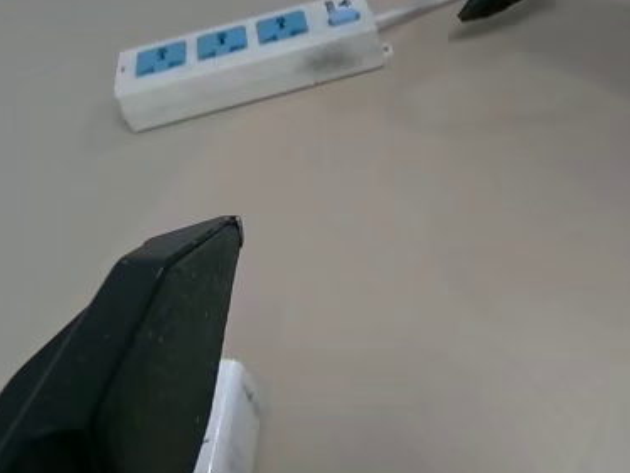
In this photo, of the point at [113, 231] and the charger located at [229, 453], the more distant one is the point at [113, 231].
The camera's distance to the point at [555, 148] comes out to 32.5cm.
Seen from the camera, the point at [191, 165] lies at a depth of 38.8cm.
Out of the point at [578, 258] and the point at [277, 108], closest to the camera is the point at [578, 258].
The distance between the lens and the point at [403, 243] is 30.8cm.
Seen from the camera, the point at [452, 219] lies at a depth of 31.0cm.
